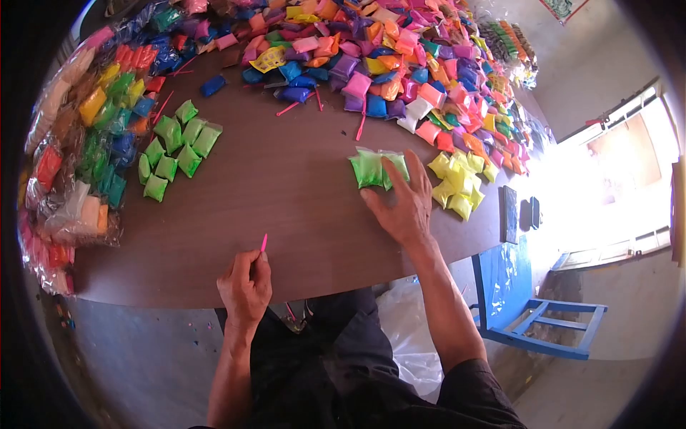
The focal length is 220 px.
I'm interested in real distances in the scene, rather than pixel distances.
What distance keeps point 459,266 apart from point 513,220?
0.769 meters

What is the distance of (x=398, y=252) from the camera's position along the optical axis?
40.7cm

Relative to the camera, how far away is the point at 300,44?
1.265ft

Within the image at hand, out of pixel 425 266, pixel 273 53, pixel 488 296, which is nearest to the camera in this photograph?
pixel 425 266

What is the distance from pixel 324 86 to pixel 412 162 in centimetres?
27.9

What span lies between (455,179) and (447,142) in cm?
10.2

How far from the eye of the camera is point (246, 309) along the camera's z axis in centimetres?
26.9

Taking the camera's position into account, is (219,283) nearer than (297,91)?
Yes

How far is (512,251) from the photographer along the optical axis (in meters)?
0.753

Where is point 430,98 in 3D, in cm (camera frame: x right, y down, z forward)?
(18.6, -27.4, 46.2)

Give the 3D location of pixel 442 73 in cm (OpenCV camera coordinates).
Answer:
(23.9, -36.9, 47.0)

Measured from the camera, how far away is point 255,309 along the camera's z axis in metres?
0.281

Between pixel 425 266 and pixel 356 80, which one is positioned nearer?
pixel 425 266

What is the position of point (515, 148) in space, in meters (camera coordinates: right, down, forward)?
(0.547, -0.210, 0.570)

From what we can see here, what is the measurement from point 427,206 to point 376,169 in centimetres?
11.3

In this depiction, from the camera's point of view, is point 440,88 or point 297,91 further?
point 440,88

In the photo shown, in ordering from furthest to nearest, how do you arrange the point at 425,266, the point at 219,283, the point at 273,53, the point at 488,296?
the point at 488,296, the point at 273,53, the point at 425,266, the point at 219,283

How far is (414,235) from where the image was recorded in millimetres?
355

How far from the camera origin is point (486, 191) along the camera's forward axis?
517mm

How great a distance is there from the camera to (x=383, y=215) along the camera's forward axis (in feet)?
1.200

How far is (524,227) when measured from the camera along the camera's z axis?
551 mm

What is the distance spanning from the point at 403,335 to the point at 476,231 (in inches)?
19.92

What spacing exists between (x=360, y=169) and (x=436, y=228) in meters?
0.207
